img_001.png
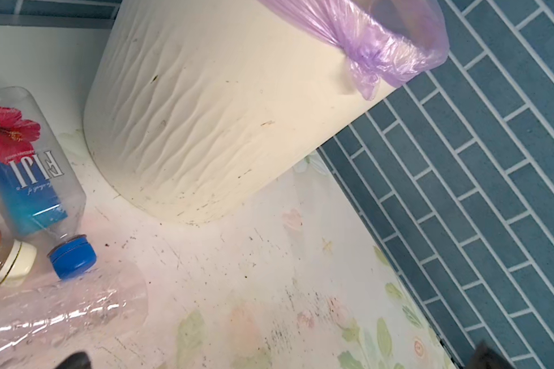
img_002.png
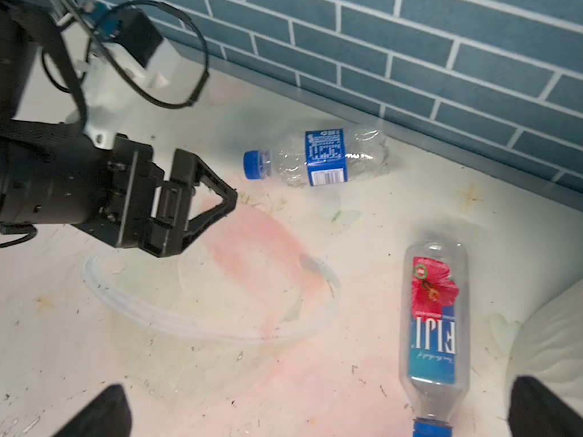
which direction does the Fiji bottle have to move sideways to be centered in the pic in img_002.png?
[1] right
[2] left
[2] left
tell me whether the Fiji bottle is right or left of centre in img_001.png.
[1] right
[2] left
[2] left
